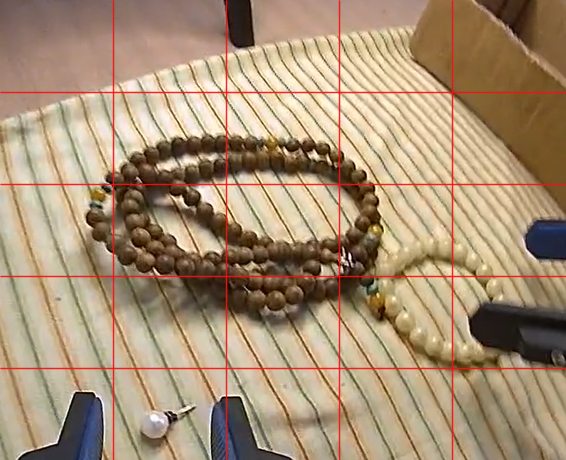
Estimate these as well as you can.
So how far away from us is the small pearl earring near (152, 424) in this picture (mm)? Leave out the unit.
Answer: 142
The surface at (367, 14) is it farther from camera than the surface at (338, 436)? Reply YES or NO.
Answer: YES
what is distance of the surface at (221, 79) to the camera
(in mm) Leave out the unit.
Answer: 249
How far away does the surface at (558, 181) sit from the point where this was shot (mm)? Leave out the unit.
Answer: 268
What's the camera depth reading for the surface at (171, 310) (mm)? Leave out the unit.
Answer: 169
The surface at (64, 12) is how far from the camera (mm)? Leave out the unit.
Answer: 269
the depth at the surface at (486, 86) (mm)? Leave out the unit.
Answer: 280
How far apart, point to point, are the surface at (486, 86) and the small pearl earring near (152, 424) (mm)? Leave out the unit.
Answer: 253
